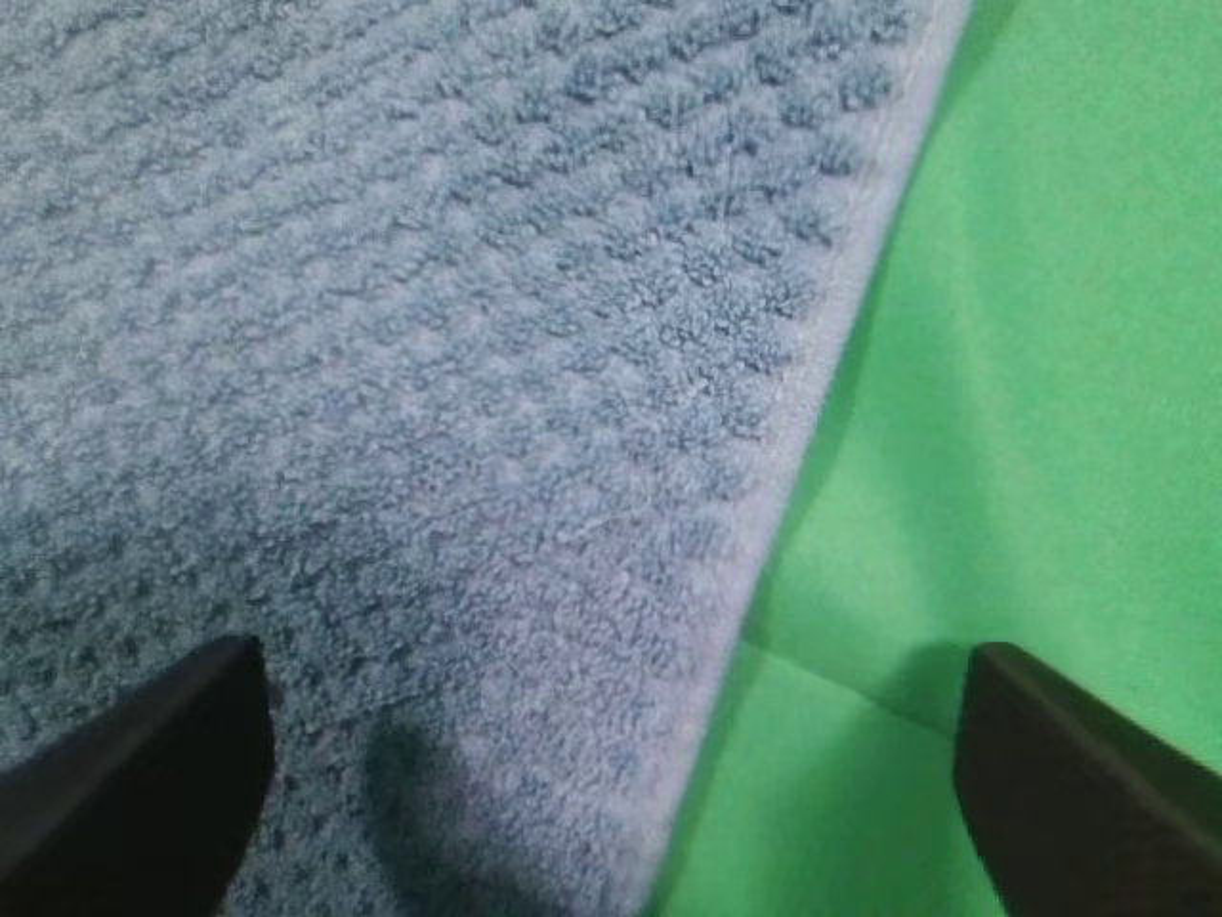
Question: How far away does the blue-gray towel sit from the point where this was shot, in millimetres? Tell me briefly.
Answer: Maybe 134 millimetres.

